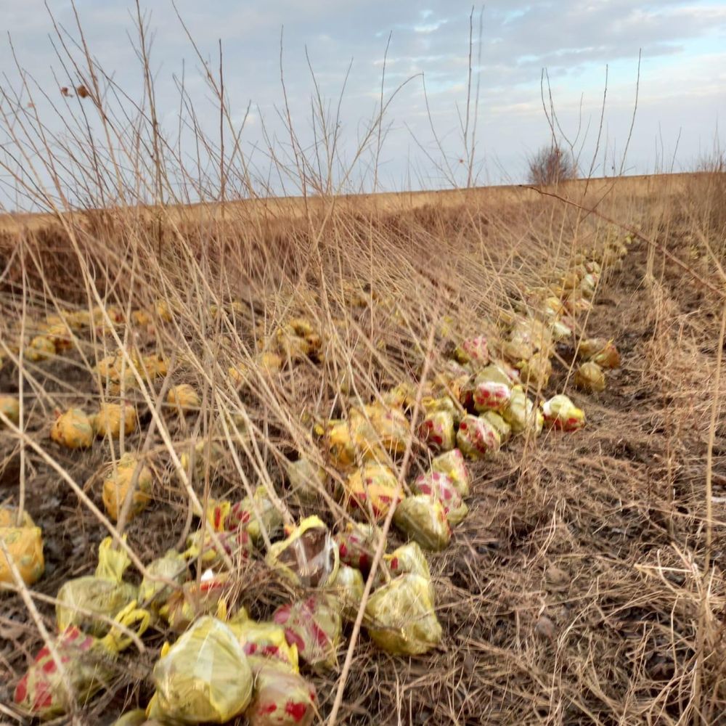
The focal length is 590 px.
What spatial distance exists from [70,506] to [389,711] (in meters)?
1.21

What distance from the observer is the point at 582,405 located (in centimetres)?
251

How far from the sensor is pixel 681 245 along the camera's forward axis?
6379 mm

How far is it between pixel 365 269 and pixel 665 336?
4.97 feet

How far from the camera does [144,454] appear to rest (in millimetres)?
1184

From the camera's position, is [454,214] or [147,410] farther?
[454,214]

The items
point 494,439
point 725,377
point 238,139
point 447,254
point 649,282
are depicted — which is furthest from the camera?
point 649,282

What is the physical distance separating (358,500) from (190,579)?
1.48 feet

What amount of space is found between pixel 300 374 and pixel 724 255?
456cm

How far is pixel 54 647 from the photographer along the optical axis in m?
1.01

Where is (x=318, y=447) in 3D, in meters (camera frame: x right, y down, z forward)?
(-0.13, 0.25, 1.72)

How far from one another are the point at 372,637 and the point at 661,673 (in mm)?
571

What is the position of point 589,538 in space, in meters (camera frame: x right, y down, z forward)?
(0.61, 0.47, 1.59)

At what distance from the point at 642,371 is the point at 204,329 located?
217 centimetres

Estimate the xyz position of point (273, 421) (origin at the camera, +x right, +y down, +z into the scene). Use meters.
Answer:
(-0.28, 0.18, 1.83)

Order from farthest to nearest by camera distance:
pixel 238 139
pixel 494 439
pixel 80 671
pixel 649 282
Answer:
pixel 649 282 > pixel 494 439 > pixel 238 139 > pixel 80 671

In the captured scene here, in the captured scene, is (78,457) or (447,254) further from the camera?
(447,254)

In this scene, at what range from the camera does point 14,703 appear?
1.05 meters

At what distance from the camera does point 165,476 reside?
71.3 inches

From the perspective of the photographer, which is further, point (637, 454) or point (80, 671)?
point (637, 454)

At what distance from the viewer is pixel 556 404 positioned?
87.9 inches

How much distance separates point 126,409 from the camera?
211 centimetres

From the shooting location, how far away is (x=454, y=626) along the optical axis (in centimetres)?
132
